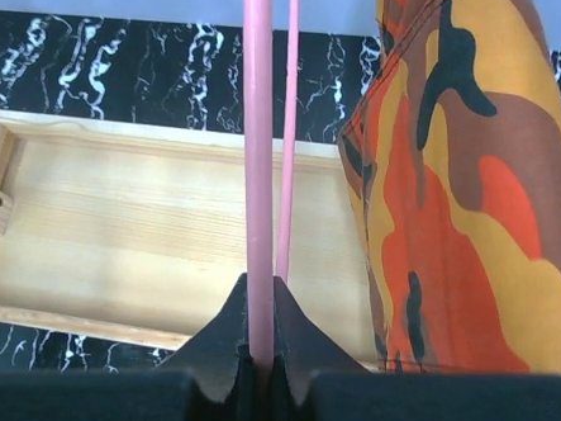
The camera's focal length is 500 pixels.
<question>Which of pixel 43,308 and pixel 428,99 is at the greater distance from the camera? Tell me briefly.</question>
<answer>Looks like pixel 43,308.</answer>
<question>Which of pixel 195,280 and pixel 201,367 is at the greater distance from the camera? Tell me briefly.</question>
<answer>Looks like pixel 195,280.</answer>
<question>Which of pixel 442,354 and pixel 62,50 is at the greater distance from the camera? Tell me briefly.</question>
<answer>Looks like pixel 62,50.</answer>
